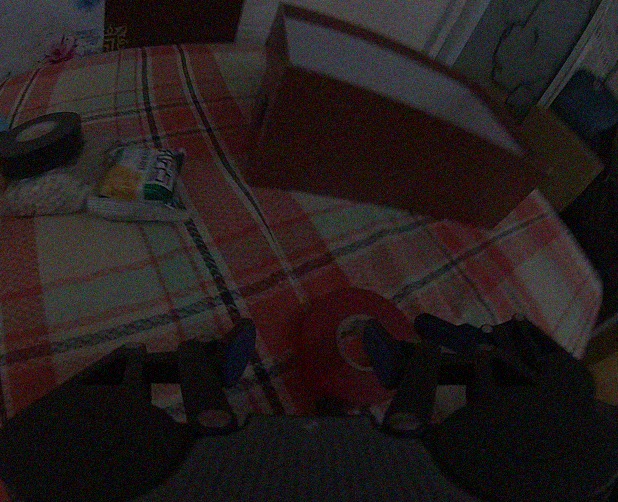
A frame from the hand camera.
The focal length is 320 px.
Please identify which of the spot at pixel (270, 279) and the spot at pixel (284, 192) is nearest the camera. The spot at pixel (270, 279)
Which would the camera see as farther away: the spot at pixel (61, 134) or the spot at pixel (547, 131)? The spot at pixel (547, 131)
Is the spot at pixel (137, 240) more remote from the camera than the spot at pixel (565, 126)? No
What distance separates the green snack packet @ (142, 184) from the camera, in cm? Approximately 17.1 cm
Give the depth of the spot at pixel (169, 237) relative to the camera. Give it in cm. Approximately 18.8 cm
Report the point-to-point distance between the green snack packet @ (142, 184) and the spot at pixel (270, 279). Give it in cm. Approximately 9.7 cm
